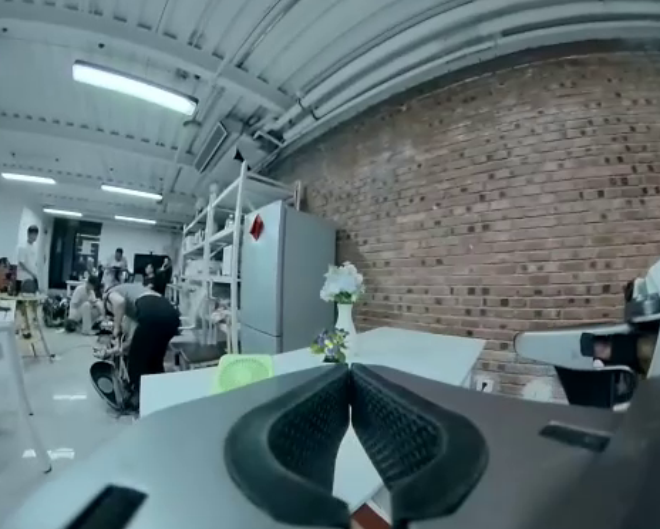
Could you check which is nearer to the camera, the spot at (534,273) or the spot at (300,233)?
Options: the spot at (300,233) | the spot at (534,273)
Answer: the spot at (534,273)
Is the spot at (406,185) or is the spot at (451,322) the farther one from the camera?
Options: the spot at (451,322) | the spot at (406,185)
Answer: the spot at (406,185)
please estimate depth for the spot at (363,90)
Options: 2.2 m | 1.4 m | 3.5 m
Answer: 1.4 m
The spot at (238,77) or the spot at (266,138), farther from camera?
Options: the spot at (266,138) | the spot at (238,77)
Answer: the spot at (266,138)
Find the distance between the spot at (238,77) and the spot at (266,138).
Options: 1.6 m | 0.3 m | 0.7 m | 0.2 m
Answer: 0.7 m
